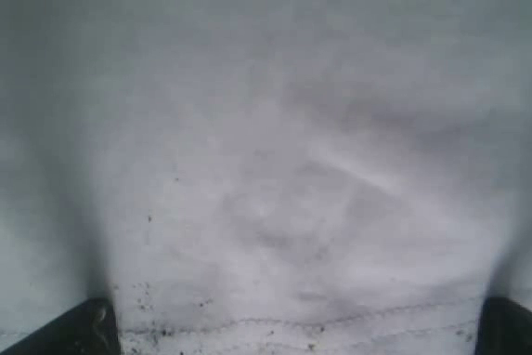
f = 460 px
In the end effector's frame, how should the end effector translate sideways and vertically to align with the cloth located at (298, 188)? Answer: Left 0.001 metres and up 0.038 metres.
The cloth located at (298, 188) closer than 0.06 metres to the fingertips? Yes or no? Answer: Yes.
